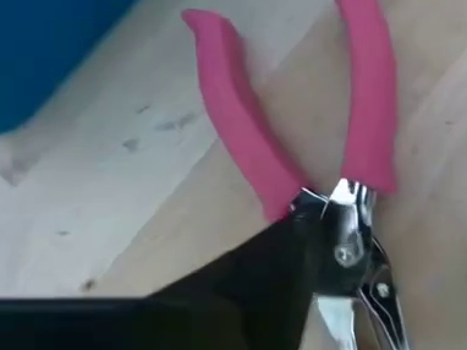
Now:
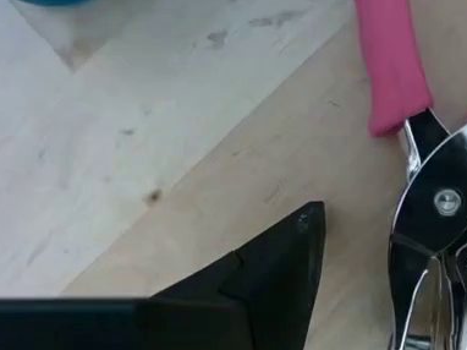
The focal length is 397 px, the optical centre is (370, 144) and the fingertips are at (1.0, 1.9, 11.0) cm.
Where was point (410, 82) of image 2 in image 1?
[278, 176]
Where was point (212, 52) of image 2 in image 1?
[127, 156]
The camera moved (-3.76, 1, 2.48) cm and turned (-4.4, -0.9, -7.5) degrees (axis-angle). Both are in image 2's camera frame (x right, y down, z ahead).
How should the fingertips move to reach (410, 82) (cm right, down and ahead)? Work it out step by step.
Match in image 1: (278, 176)
Lens distortion: small
Without the rotation = (278, 176) rotated by (4.4, 0.9, 7.5) degrees = (283, 134)
Disparity in x = 283 - 410 = -127 px
Pixels from centre = 283 - 370 = -87 px
Depth = (focal length · move right - pixels from centre · move ahead) / disparity = (397 · (-3.76) - (-87) · 2.48) / (-127) = (-1492.72 - (-215.76)) / (-127) = -1276.96 / (-127) = 10.1 cm
Right of the camera = (x - centre x) · depth / focal length = (410 - 370) · 10.1 / 397 = 1.0 cm
Down from the camera = (y - centre y) · depth / focal length = (82 - 144) · 10.1 / 397 = -1.6 cm
Offset = (right, down, depth) - fingertips = (1.0, -1.6, 10.1) - (1.0, 1.9, 11.0) = (0.0, -3.5, -0.9) cm
Between the fingers? no
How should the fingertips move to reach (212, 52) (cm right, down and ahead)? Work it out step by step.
Match in image 1: (127, 156)
Lens distortion: small
Without the rotation = (127, 156) rotated by (4.4, 0.9, 7.5) degrees = (137, 94)
Disparity in x = 137 - 212 = -75 px
Pixels from centre = 137 - 370 = -233 px
Depth = (focal length · move right - pixels from centre · move ahead) / disparity = (397 · (-3.76) - (-233) · 2.48) / (-75) = (-1492.72 - (-577.84)) / (-75) = -914.88 / (-75) = 12.2 cm
Right of the camera = (x - centre x) · depth / focal length = (212 - 370) · 12.2 / 397 = -4.9 cm
Down from the camera = (y - centre y) · depth / focal length = (52 - 144) · 12.2 / 397 = -2.8 cm
Offset = (right, down, depth) - fingertips = (-4.9, -2.8, 12.2) - (1.0, 1.9, 11.0) = (-5.9, -4.7, 1.2) cm
Between the fingers? no
